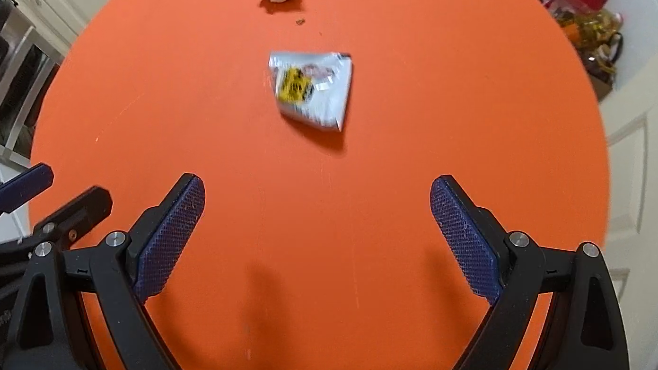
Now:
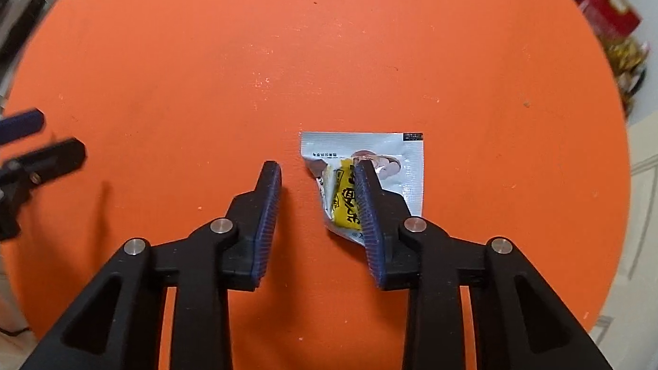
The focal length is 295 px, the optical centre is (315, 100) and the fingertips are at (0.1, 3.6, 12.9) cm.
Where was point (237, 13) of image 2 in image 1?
[256, 49]
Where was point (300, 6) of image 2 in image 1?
[308, 38]
